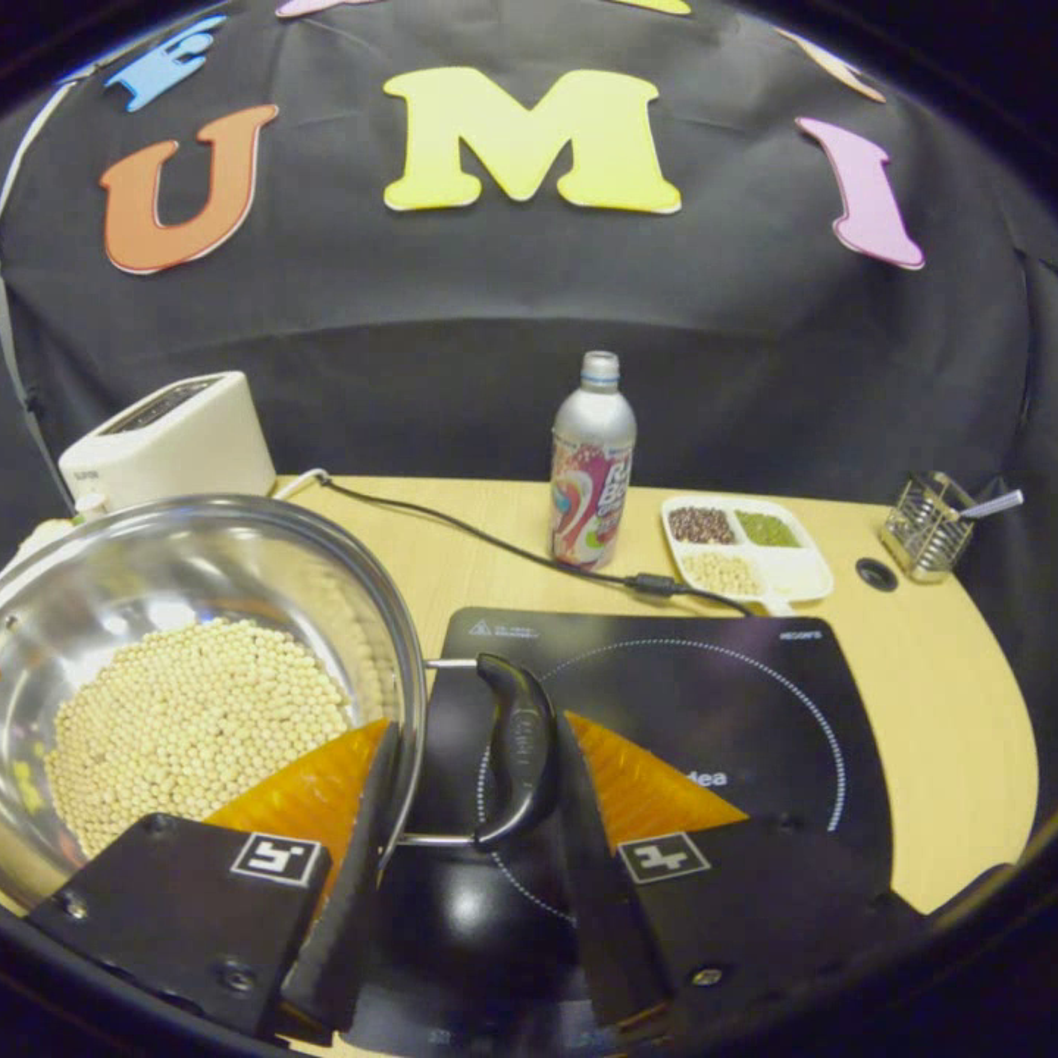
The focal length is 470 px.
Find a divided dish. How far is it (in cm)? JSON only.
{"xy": [747, 532], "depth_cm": 41.5}
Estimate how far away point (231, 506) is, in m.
0.23
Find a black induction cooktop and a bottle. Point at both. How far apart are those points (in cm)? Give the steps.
Black induction cooktop: at (698, 706), depth ≈ 22.5 cm
Bottle: at (591, 463), depth ≈ 34.4 cm
Offset in the image plane ≈ 17.3 cm
Depth offset = 34.4 - 22.5 = 11.9 cm
Distance = sqrt(offset in the image plane^2 + depth offset^2) = sqrt(17.3^2 + 11.9^2) = 21.0 cm
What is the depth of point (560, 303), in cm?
50.2
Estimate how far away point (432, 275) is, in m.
0.50
